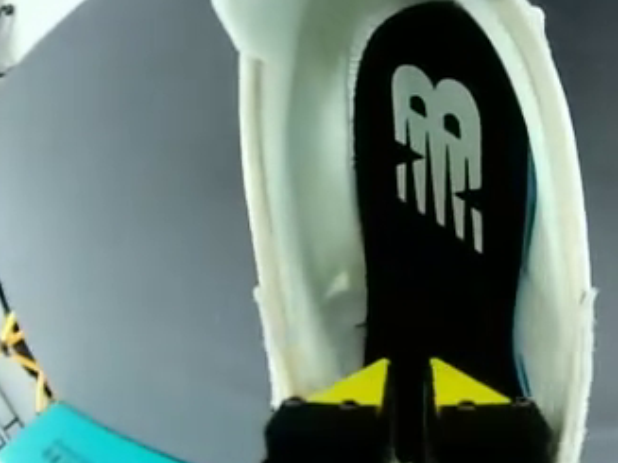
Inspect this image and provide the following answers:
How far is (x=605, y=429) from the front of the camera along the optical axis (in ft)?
0.530

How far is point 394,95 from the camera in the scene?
0.375 feet

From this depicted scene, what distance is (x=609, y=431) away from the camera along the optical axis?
16.1cm

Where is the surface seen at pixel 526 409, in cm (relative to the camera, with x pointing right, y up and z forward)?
(4.8, -4.2, 7.5)

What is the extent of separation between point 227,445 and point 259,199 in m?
0.276

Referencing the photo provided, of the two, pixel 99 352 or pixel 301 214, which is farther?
pixel 99 352

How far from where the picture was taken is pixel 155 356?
0.956 feet

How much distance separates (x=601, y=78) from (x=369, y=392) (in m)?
0.146

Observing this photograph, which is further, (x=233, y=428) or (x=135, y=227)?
(x=233, y=428)

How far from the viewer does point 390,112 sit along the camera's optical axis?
0.117m

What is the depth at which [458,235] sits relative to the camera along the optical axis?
0.386 feet

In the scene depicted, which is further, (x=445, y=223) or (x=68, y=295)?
(x=68, y=295)

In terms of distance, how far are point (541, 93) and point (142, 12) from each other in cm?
22.9

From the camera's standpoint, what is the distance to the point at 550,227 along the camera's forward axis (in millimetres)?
77

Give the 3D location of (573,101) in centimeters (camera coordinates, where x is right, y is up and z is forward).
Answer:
(10.3, 5.3, 12.7)

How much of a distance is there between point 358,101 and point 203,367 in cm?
22.1

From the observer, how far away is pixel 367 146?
126 millimetres

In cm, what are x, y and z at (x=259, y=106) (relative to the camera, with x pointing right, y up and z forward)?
(-1.3, 3.0, 9.5)

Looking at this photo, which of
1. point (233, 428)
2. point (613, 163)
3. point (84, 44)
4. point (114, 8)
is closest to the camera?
point (613, 163)

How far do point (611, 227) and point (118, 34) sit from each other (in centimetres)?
29.7

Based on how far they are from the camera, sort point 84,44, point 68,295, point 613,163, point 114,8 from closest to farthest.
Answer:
point 613,163, point 114,8, point 84,44, point 68,295

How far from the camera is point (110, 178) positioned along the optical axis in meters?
0.250

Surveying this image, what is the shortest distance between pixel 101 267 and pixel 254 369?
0.149m
